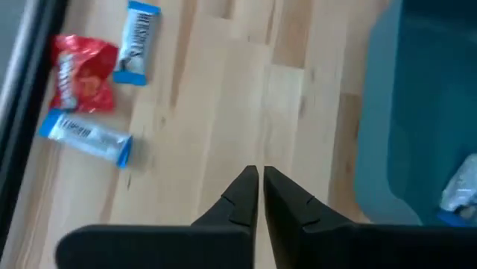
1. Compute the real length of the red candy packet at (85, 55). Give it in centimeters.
7.8 cm
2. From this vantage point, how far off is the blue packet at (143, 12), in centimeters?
26.5 cm
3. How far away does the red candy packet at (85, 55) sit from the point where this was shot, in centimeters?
24.3 cm
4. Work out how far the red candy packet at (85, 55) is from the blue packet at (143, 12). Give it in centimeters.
7.8 cm
